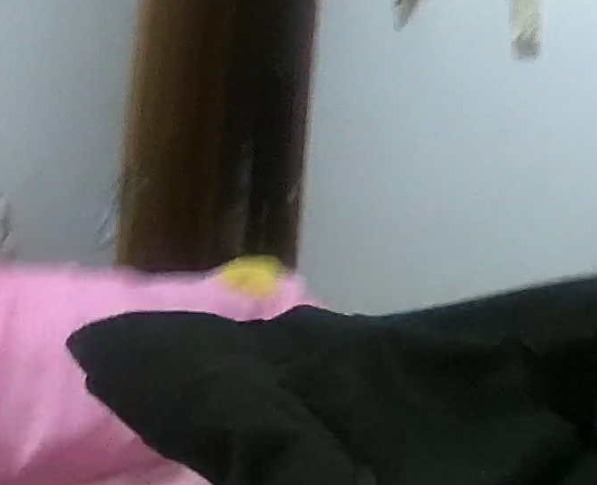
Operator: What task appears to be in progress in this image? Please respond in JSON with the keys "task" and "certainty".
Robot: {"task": "possibly handling or folding clothing or other fabric", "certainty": "low"}
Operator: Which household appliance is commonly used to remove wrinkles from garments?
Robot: A clothes iron.
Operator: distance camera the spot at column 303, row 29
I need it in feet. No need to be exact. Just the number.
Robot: 7
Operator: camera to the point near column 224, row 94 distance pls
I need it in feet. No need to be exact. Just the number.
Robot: 9
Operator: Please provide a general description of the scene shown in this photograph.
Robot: The photograph is a slightly blurred indoor view in which dark and brightly coloured fabrics fill the lower part of the frame. Behind them stands a tall brown vertical surface against a pale wall. Some light-coloured items are partly visible at the top edge.
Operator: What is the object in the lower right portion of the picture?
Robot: It is a piece of black cloth, possibly a garment.
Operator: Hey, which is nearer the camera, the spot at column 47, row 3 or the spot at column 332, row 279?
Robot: spot at column 332, row 279
